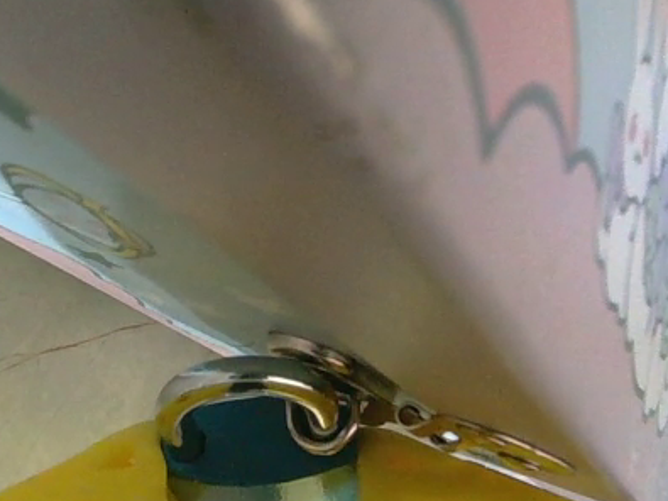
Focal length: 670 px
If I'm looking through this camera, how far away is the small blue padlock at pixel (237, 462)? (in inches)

3.2 inches

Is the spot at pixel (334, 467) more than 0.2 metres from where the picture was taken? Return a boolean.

False

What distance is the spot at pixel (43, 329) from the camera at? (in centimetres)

10.5 centimetres

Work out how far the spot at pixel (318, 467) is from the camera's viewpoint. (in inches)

3.2 inches

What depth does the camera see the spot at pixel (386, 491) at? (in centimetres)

7.3 centimetres

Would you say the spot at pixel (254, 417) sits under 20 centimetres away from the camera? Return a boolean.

True

